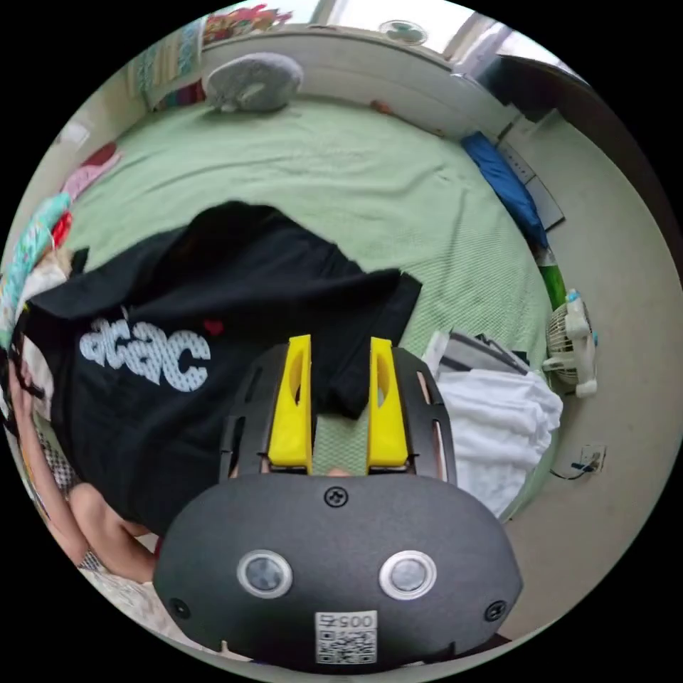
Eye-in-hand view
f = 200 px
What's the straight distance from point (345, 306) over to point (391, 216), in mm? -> 206 mm
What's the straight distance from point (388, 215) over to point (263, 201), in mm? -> 211 mm
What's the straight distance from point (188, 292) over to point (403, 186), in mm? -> 445 mm
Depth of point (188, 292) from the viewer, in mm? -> Depth: 202 mm.
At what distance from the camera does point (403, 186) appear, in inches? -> I'd estimate 13.2 in.
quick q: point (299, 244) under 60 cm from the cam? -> yes
